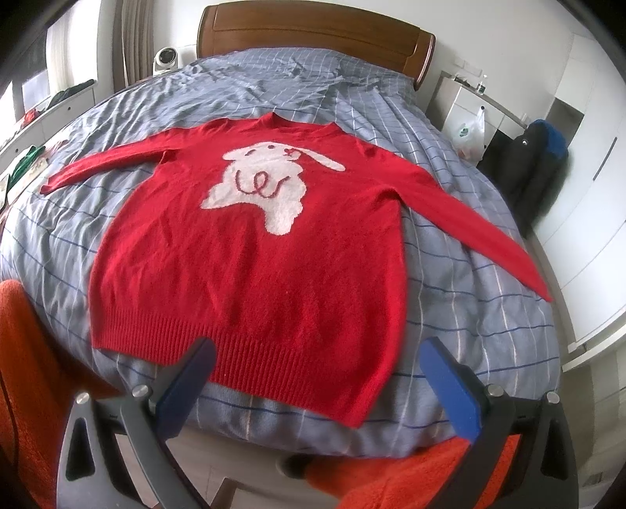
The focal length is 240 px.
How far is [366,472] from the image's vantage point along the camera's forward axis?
21.1 cm

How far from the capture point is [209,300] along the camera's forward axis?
0.188 metres

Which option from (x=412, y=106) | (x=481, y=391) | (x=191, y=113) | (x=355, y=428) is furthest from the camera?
(x=412, y=106)

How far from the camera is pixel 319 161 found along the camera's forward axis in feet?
1.110

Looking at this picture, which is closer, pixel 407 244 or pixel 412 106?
pixel 407 244

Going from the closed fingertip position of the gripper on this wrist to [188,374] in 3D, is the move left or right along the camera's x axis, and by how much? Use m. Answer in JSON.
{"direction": "left", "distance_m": 0.051}

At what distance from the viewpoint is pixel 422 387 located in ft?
0.614

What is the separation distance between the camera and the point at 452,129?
1.218m

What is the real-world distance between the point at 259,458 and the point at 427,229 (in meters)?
0.642

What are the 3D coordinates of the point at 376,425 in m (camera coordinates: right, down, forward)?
(0.054, 0.141, 0.179)

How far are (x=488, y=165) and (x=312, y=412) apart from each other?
1964 mm

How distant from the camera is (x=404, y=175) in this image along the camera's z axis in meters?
0.363

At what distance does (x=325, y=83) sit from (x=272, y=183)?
0.911m

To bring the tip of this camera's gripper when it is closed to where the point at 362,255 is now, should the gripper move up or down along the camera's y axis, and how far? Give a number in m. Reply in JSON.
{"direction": "up", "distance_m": 0.049}

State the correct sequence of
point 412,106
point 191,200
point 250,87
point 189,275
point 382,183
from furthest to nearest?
1. point 412,106
2. point 250,87
3. point 382,183
4. point 191,200
5. point 189,275

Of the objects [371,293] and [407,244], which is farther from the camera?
[407,244]

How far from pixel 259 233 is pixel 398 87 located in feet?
4.568

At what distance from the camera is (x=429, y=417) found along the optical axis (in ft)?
0.579

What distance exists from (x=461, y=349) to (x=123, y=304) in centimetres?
33.4

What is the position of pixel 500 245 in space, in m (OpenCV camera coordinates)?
(0.294, -0.037, 0.301)

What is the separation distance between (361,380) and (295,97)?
73.3 centimetres

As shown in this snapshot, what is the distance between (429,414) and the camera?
0.177m

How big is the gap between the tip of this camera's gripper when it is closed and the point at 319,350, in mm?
65

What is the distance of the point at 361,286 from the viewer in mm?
220

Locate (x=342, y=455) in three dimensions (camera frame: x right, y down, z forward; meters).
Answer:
(0.026, 0.184, 0.184)

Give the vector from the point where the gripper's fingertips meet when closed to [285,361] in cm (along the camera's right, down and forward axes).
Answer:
(-2.6, 3.7, 5.1)

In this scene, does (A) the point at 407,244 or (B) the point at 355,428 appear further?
(A) the point at 407,244
